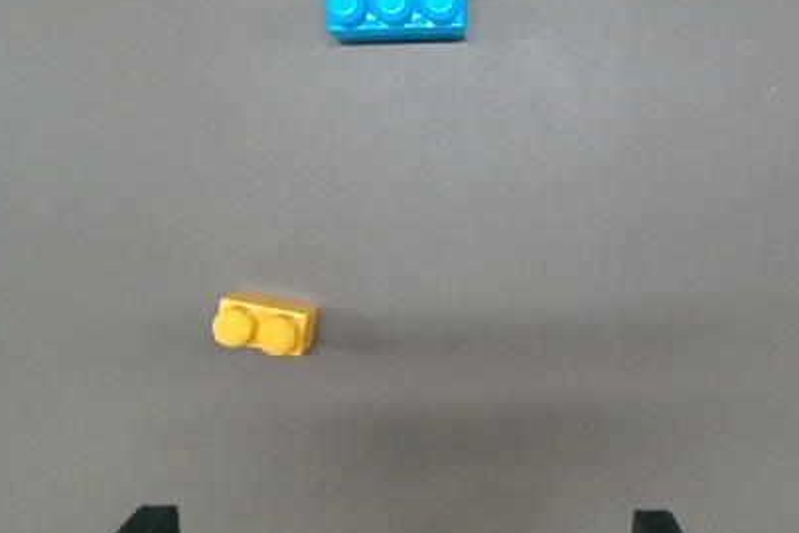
Q1. What is the distance between the camera and the yellow block?
[a] 525 mm
[b] 755 mm
A1. a

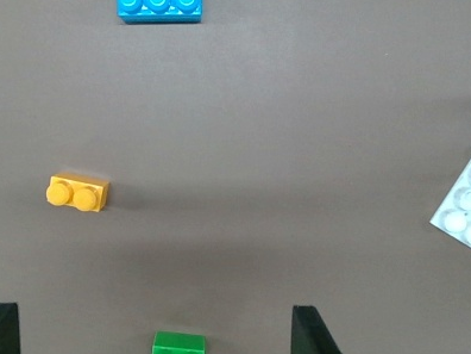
Q2. What is the distance between the camera and the green brick?
[a] 308 mm
[b] 549 mm
A2. b

